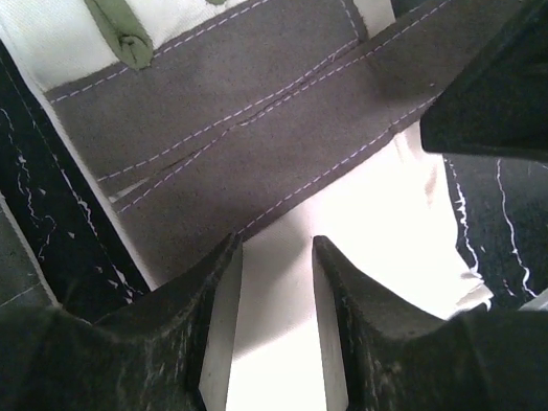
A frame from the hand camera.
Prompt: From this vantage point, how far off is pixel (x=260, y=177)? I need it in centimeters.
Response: 15.3 cm

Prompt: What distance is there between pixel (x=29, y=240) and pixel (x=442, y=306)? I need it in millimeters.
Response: 173 mm

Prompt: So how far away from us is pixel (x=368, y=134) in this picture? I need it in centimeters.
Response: 16.1 cm

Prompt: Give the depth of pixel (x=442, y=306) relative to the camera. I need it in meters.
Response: 0.191 m

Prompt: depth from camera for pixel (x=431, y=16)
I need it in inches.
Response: 6.2 in

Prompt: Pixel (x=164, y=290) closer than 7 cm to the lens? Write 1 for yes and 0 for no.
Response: 0

